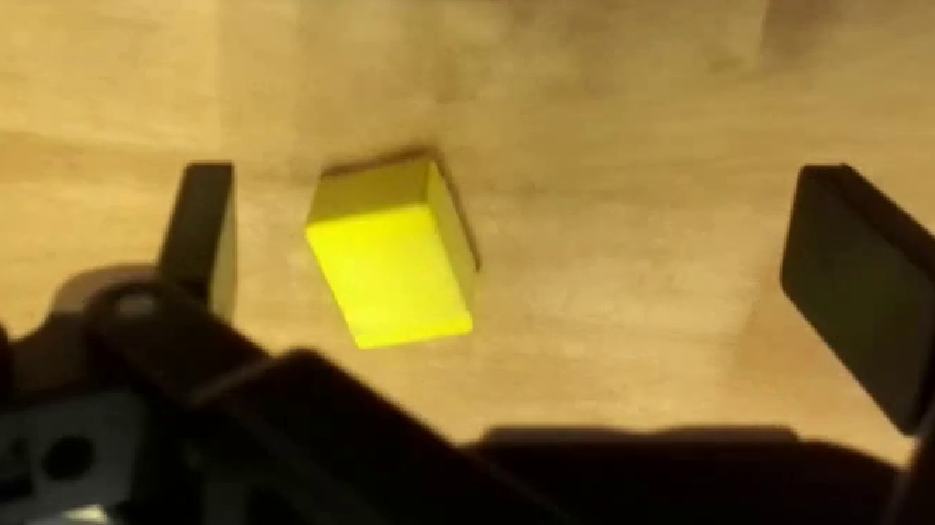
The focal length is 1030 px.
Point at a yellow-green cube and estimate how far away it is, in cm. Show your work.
Location: (385, 225)
Edge pixels: (376, 168), (409, 340)
Size in pixels = √((409 - 376)² + (340 - 168)²) = 175 px
Real size ≈ 3.9 cm
Depth = focal length · real size / size in pixels = 1030 · 3.9 / 175 = 23.0 cm
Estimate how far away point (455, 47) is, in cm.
21.3
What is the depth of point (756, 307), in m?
0.24
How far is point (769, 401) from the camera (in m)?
0.25
